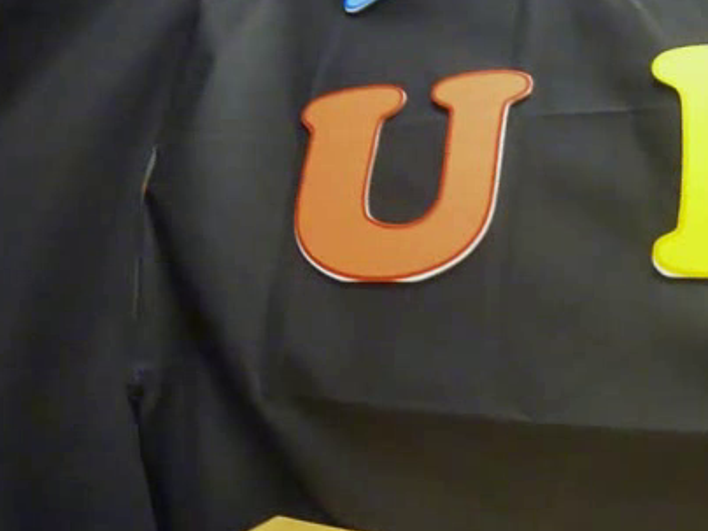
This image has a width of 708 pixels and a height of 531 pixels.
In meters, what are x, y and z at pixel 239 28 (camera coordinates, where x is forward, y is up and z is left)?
(0.775, 0.401, 0.210)

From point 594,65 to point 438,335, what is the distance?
1.240ft

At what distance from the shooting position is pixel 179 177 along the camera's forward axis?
0.743 m

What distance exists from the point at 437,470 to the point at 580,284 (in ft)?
0.873

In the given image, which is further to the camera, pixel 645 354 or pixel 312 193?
pixel 312 193

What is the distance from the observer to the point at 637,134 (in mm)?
508

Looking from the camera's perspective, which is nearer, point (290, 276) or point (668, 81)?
point (668, 81)

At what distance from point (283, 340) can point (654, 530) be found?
0.480 metres

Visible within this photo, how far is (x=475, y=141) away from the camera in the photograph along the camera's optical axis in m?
0.603

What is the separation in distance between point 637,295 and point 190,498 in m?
0.650

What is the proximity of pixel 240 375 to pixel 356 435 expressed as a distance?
17.9 cm

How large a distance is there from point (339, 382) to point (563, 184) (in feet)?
1.122

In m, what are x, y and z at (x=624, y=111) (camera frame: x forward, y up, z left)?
(0.520, 0.195, -0.263)

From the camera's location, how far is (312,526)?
1.918ft

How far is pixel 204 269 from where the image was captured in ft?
2.352

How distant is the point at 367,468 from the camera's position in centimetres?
58.9

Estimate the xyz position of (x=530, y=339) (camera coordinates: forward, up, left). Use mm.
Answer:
(522, -81, -172)

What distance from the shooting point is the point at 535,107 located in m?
0.576

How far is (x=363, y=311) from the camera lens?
2.045 ft

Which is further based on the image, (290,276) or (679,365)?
(290,276)

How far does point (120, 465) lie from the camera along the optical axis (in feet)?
2.220
